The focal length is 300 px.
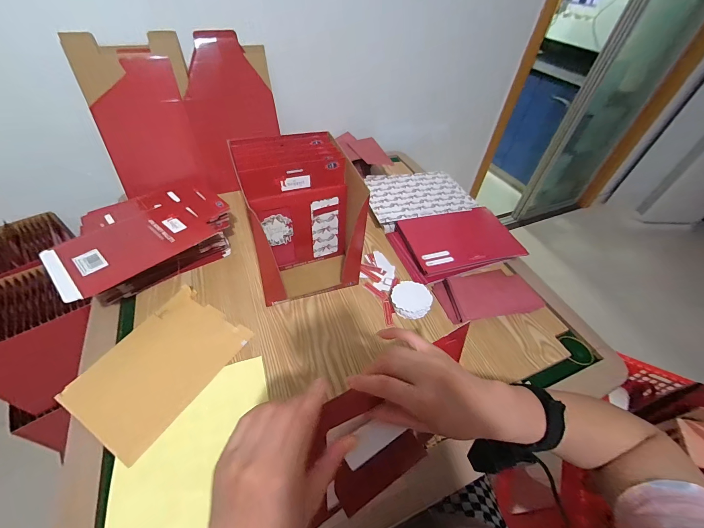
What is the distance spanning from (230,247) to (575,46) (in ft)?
8.56

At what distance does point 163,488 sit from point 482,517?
1.645ft

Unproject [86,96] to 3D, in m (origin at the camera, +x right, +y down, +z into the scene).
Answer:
(-0.572, -0.361, 0.645)

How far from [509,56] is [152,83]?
1.11m

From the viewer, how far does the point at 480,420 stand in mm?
256

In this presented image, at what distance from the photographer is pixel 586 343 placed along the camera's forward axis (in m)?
0.56

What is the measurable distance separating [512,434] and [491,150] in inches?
53.73

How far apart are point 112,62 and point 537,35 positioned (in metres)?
1.23

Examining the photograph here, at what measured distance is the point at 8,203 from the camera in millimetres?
733

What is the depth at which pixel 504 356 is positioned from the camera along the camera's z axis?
530mm

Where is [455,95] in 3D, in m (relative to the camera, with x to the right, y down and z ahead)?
(0.409, -0.668, 1.187)

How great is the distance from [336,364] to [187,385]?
9.32 inches

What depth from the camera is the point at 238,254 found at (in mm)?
678

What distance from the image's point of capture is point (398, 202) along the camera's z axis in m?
0.78

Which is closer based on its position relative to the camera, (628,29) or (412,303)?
(412,303)

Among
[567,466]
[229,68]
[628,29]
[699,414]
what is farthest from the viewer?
[628,29]

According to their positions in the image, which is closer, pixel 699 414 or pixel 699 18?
pixel 699 414

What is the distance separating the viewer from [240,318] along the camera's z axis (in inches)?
22.11

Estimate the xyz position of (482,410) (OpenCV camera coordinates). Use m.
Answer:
(0.113, 0.127, 0.259)

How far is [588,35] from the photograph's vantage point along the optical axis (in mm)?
1859

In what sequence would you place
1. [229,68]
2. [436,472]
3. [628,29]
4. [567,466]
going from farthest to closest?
[628,29]
[229,68]
[436,472]
[567,466]

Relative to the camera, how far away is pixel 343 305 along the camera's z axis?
59.9 cm

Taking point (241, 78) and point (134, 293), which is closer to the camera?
point (134, 293)
